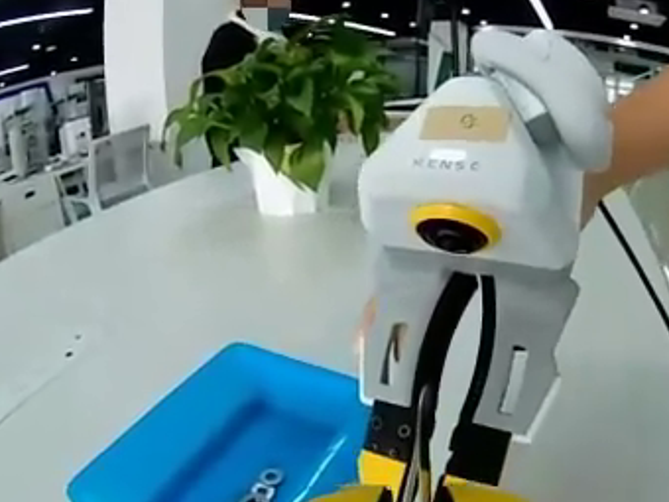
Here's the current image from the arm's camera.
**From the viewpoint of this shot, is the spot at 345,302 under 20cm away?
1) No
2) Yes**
1)

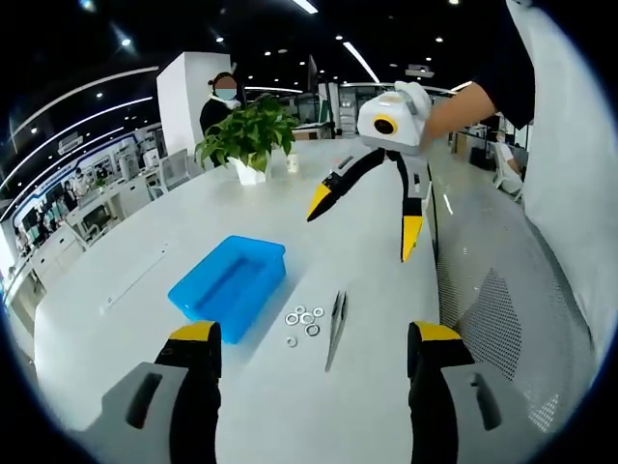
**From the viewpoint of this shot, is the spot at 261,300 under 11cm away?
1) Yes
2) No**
2)

